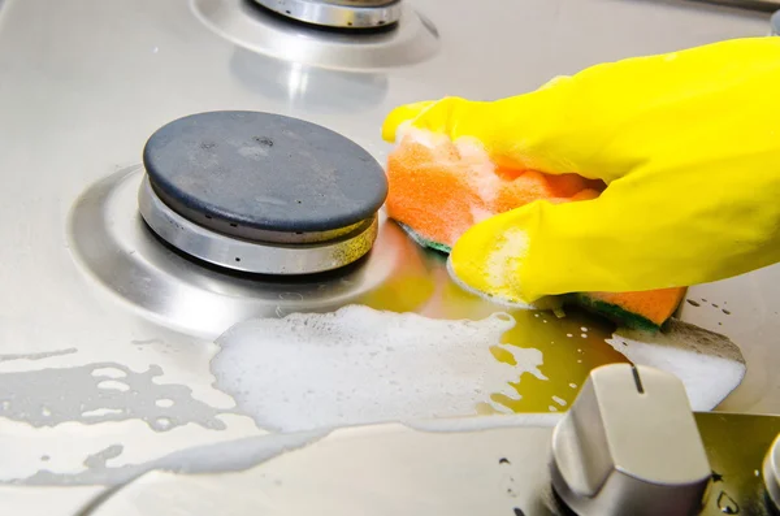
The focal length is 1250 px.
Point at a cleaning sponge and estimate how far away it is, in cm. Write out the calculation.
Location: (488, 191)
Edge pixels: (391, 155), (675, 308)
Size in the image = sqrt((675 - 391)**2 + (308 - 155)**2) = 323 px
Actual size ~ 9.9 cm
Depth = focal length * actual size / size in the image = 1250 * 9.9 / 323 = 38.3 cm
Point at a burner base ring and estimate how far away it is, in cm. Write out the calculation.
Location: (250, 248)
Edge pixels: (146, 222), (362, 256)
Size in the image = sqrt((362 - 146)**2 + (256 - 222)**2) = 219 px
Actual size ~ 6.3 cm
Depth = focal length * actual size / size in the image = 1250 * 6.3 / 219 = 36.0 cm
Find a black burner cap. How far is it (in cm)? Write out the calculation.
Location: (263, 173)
Edge pixels: (143, 155), (385, 189)
Size in the image = sqrt((385 - 143)**2 + (189 - 155)**2) = 244 px
Actual size ~ 7.2 cm
Depth = focal length * actual size / size in the image = 1250 * 7.2 / 244 = 36.9 cm
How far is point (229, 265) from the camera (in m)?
0.359
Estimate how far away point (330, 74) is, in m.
0.506
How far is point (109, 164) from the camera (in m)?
0.404
